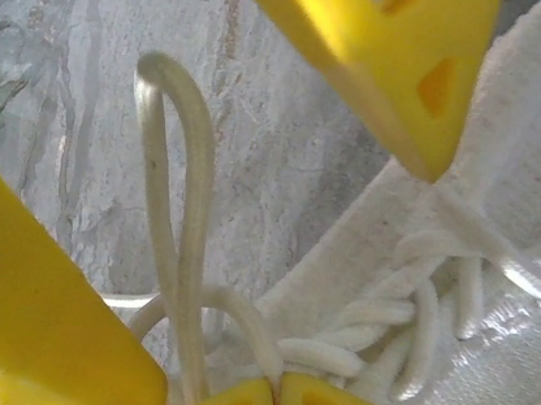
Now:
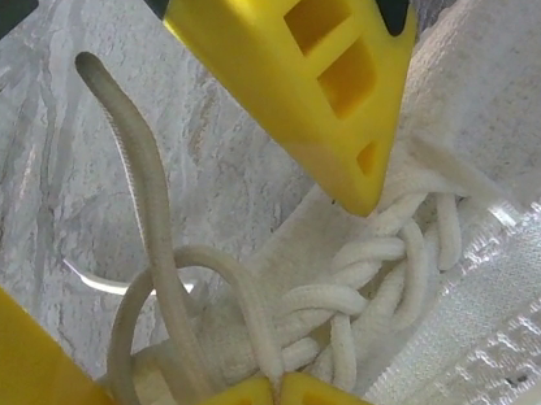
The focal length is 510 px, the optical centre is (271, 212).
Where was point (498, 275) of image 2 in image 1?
[526, 351]
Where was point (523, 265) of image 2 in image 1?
out of view
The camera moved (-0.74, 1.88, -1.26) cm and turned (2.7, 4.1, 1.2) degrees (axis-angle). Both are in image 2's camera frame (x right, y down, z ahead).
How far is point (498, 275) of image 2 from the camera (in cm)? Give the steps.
In image 1: (526, 351)
Lens distortion: small
With the camera's turn undone = (526, 351) rotated by (-2.7, -4.1, -1.2) degrees = (488, 367)
Shift in y = 367 - 275 = 92 px
Pixels from centre = 367 - 212 = 155 px
Depth = (focal length * move down - pixels from centre * move ahead) / shift = (510 * 1.88 - 155 * (-1.26)) / 92 = (958.8 - (-195.3)) / 92 = 1154.1 / 92 = 12.5 cm
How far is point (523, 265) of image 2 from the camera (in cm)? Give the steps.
In image 1: out of view, so can't triangulate
Depth by eye ≈ 11.9 cm
